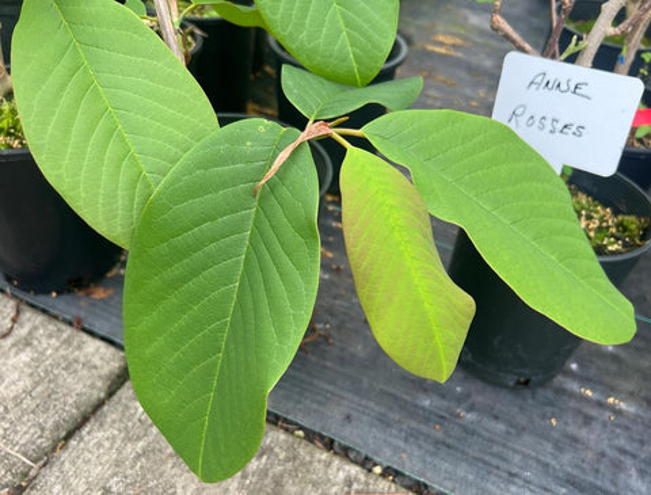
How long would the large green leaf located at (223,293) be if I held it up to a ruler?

0.178 m

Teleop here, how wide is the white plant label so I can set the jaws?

0.092 m

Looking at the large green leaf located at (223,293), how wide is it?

0.093 m

